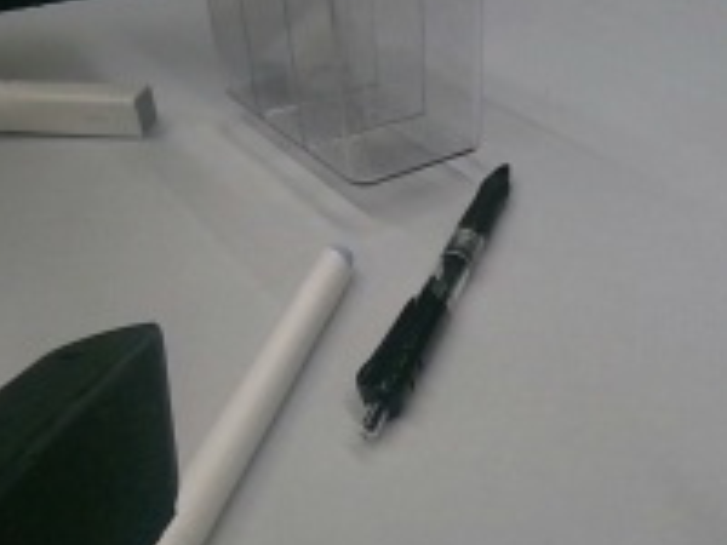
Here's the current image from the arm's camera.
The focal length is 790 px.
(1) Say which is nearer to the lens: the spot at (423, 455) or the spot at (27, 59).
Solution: spot at (423, 455)
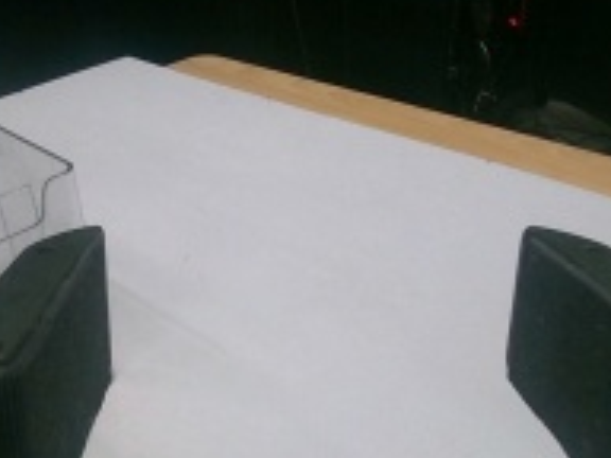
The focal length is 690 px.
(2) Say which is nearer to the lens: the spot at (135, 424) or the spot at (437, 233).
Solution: spot at (135, 424)
